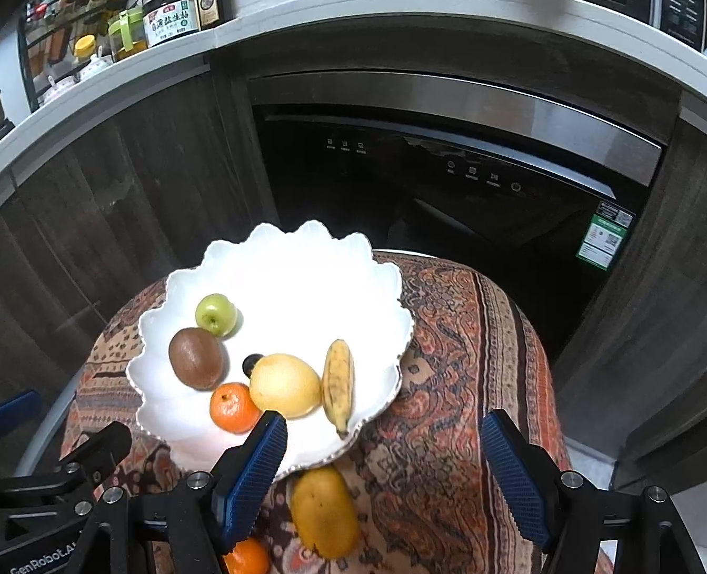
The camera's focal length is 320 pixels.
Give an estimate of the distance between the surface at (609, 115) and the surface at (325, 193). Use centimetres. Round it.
roughly 44 cm
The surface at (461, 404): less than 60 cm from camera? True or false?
true
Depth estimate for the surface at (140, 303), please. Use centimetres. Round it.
roughly 42 cm
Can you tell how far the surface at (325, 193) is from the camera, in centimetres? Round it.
roughly 54 cm
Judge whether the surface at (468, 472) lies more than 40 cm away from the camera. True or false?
false
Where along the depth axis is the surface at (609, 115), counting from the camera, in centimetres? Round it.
roughly 21 cm
